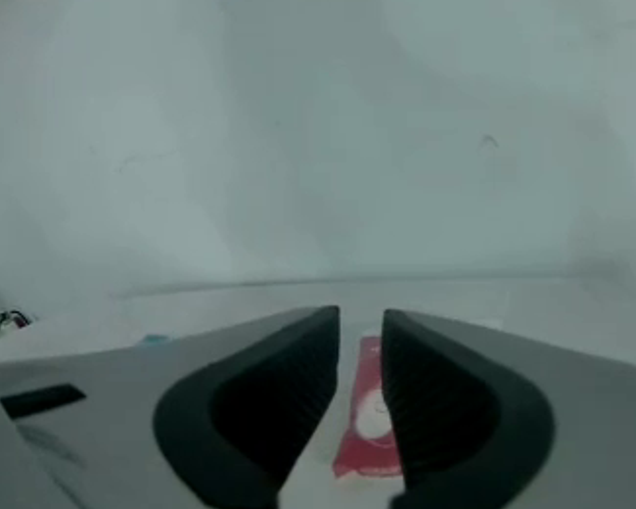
> Could you work out the distance between the red packet at (370, 414) and pixel (308, 206)? I need it in inches. A rough figure will do. Leave out the unit.
7
> Camera distance of the red packet at (370, 414)? I need it in inches. A rough figure will do. Leave out the unit.
8
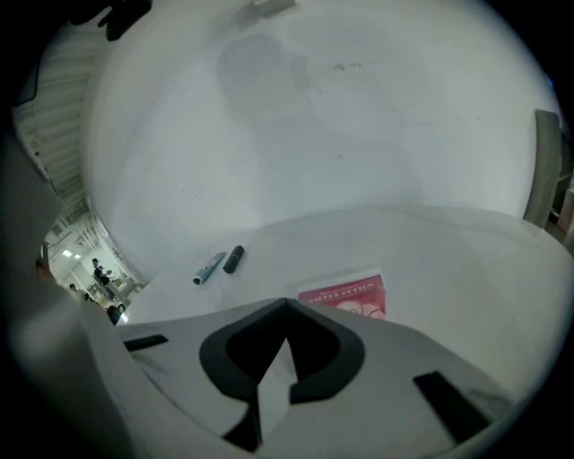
> Could you work out the distance between pixel (253, 168) and the packet at (350, 294)? I need it in inches. A rough figure will do. Leave out the unit.
13
> Camera distance of the packet at (350, 294)? I need it in inches. A rough figure will do. Leave out the unit.
5
